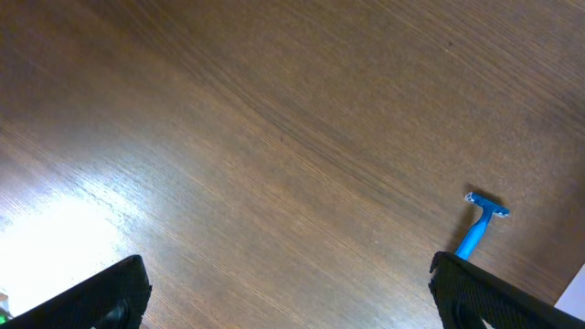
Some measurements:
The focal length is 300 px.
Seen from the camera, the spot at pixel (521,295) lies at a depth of 7 cm.
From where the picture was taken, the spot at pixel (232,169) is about 35 cm away.
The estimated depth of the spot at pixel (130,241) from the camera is 37 cm.
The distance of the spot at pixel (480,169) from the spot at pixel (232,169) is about 27 cm.
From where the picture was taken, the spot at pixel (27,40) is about 37 cm away.
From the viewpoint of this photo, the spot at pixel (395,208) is 33 cm away.
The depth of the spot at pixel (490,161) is 31 cm.
